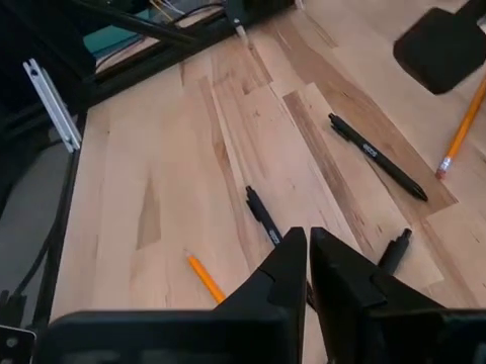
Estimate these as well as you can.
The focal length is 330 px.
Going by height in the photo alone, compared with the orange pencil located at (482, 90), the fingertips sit lower.
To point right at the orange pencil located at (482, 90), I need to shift 18.1 cm right and 2.9 cm up.
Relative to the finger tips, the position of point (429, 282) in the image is lower.
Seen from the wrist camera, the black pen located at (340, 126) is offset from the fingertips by 5.1 cm right.
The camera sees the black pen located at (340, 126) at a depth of 34.2 cm.
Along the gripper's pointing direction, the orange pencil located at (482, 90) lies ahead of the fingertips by 22.7 cm.
